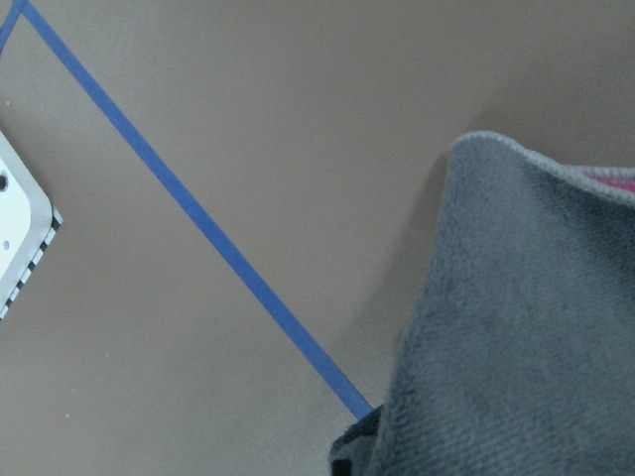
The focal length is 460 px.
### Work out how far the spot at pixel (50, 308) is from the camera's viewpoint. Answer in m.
0.312 m

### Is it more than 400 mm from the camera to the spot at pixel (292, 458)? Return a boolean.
false

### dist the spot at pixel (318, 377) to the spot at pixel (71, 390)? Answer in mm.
187 mm

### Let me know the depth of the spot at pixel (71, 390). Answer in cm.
30.8 cm

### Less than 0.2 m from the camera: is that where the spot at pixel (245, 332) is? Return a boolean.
false

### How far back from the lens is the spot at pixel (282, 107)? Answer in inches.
9.0 in

